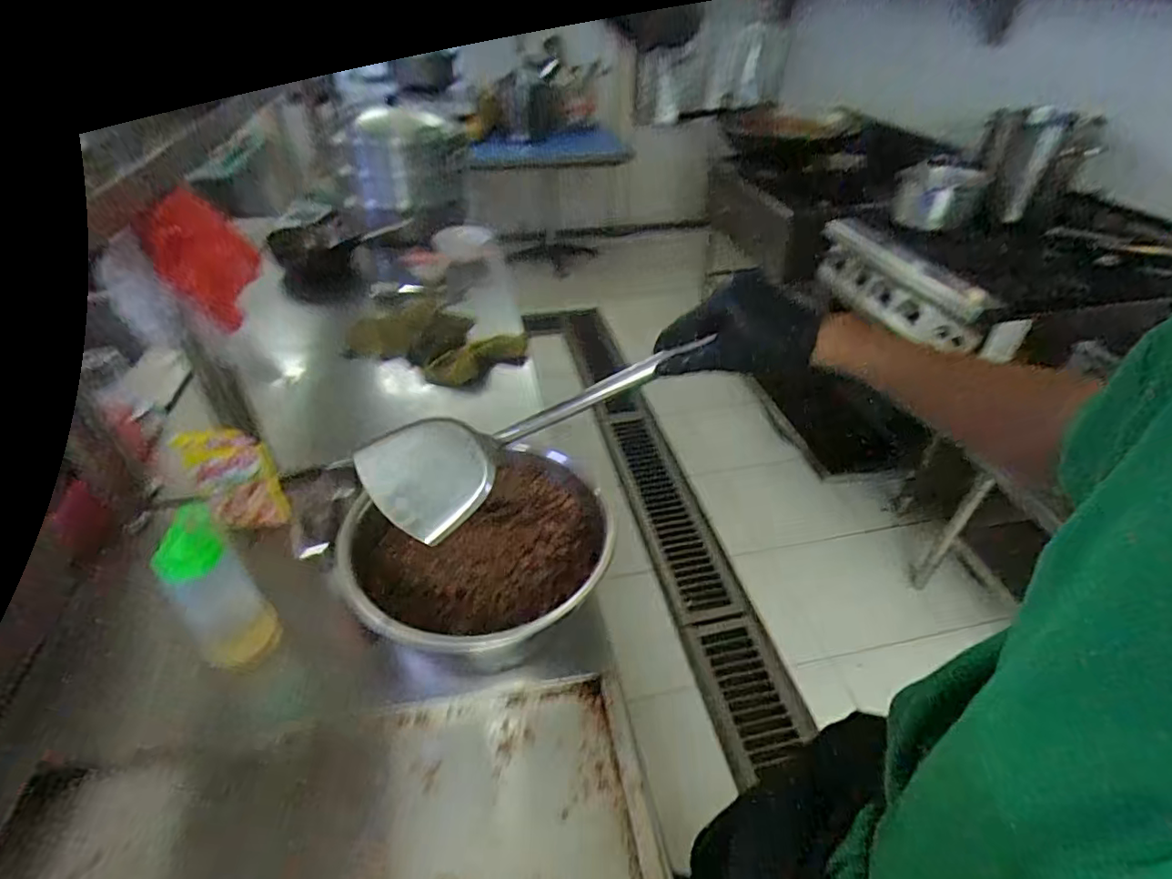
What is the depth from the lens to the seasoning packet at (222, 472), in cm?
82.5
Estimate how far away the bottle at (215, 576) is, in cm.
68.0
